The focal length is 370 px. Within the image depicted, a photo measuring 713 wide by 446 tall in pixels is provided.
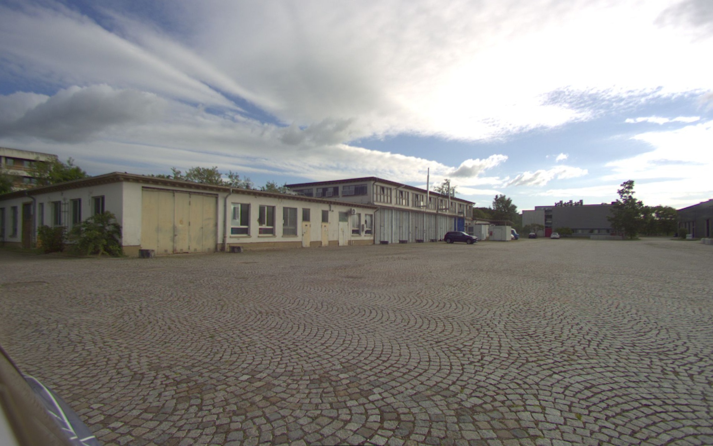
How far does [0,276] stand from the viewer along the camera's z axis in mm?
11712

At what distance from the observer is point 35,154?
7015 cm

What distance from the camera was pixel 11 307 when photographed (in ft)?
22.9

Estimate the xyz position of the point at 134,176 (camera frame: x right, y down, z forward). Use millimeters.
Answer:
(-11210, -2285, 19191)

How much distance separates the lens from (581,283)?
10.3 m

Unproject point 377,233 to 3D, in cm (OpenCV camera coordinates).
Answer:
(297, 137, 4244)

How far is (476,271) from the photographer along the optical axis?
13.3 meters

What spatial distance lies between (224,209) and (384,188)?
76.0 ft

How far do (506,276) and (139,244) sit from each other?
18.2 m

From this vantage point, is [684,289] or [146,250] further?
[146,250]

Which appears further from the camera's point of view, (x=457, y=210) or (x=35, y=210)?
(x=457, y=210)

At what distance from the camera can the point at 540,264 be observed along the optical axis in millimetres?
16920

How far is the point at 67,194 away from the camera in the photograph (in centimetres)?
2312

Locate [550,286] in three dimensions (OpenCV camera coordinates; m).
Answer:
(4.99, 1.58, 9.26)

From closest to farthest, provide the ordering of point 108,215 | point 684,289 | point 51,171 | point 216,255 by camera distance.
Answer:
point 684,289 → point 108,215 → point 216,255 → point 51,171

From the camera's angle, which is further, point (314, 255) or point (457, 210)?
point (457, 210)

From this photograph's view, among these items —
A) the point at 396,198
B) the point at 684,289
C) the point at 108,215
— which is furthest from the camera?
the point at 396,198

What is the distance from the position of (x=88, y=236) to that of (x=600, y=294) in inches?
813

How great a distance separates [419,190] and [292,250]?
27.7 meters

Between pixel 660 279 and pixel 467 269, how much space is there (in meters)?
5.86

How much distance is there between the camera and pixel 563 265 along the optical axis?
1639 centimetres

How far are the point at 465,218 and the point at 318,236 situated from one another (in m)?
45.1

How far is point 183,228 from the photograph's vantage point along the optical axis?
2220cm
